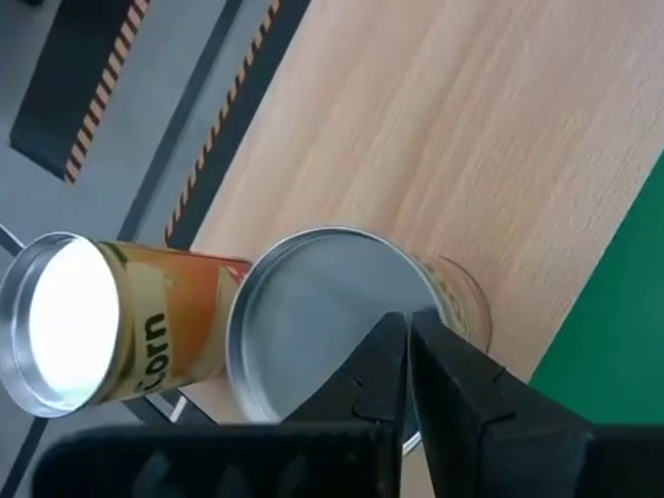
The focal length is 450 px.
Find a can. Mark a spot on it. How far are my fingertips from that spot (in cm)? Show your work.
Where the fingertips would meet: at (408, 331), depth ~ 11.0 cm
Can: at (111, 309), depth ~ 15.2 cm
Ahead = object depth - fingertip depth = 15.2 - 11.0 = 4.2 cm
Right of the fingertips ~ -9.7 cm
Down from the fingertips ~ 0.0 cm
Total distance = sqrt(ahead**2 + right**2 + down**2) = sqrt(4.2**2 + (-9.7)**2 + 0.0**2) = 10.6 cm
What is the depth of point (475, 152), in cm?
20.9
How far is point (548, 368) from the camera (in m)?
0.195
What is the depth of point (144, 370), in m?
0.165
